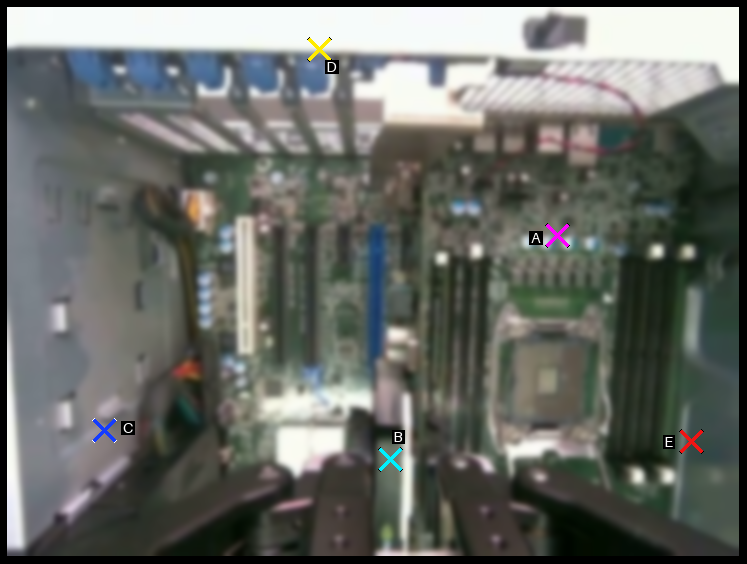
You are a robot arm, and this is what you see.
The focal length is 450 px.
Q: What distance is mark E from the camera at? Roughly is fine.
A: 29 cm
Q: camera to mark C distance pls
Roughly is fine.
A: 20 cm
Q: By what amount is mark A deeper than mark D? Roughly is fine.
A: 16 cm
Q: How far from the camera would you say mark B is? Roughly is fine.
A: 13 cm
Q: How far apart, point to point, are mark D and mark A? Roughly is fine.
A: 21 cm
